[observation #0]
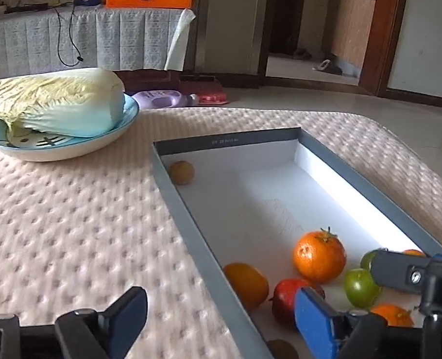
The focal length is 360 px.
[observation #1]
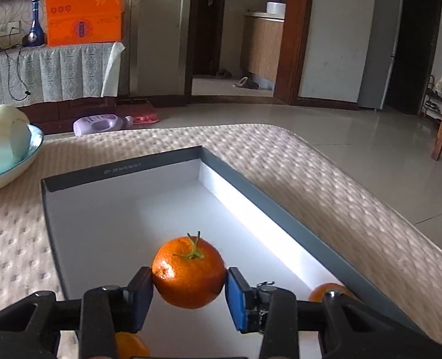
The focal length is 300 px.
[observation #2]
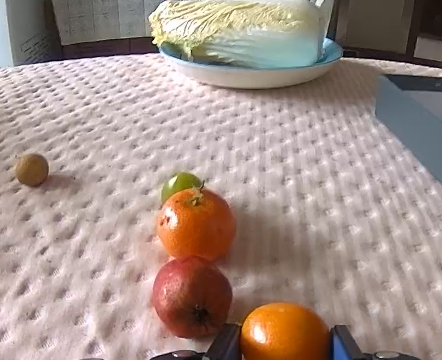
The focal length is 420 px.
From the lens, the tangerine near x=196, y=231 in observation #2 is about 20cm away.
